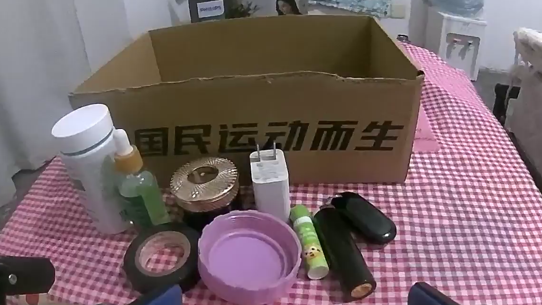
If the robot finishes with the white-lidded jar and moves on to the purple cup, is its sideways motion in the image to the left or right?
right
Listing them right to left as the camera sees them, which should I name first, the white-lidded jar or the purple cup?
the purple cup
